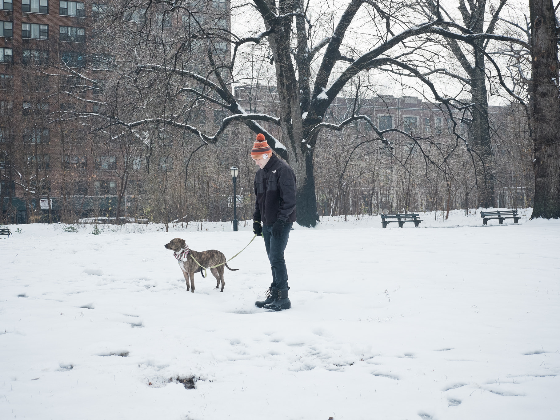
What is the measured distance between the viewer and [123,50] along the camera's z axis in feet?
53.6

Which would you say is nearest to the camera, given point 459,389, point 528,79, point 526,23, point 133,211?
point 459,389

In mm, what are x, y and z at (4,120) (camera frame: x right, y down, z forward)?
(-22670, -7360, 32753)

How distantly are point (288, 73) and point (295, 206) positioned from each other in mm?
11580

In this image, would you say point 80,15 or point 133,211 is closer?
point 133,211

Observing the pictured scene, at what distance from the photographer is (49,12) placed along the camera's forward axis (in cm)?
4842

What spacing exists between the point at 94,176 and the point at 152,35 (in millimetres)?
21008

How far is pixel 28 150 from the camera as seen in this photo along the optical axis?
3274cm

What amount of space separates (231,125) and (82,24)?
14.9 m

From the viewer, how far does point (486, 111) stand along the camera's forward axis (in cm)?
1596

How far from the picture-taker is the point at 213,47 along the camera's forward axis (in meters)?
13.4

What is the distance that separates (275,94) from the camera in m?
23.4

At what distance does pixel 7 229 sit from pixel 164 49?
13047mm

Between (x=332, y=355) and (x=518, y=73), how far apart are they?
15.7 metres

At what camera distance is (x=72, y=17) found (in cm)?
4814

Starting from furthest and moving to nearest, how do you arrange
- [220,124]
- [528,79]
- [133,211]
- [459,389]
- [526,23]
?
[220,124] > [133,211] > [526,23] > [528,79] > [459,389]

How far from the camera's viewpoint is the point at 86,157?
35.4m

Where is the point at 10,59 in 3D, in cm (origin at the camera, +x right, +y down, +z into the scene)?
(-3135, -1751, 4628)

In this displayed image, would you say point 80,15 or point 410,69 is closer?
point 410,69

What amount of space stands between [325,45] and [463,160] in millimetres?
12500

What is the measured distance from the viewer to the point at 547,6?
14.8 meters

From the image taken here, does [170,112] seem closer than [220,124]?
Yes

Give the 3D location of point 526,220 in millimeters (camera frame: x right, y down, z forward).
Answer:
(10703, 466, 17789)
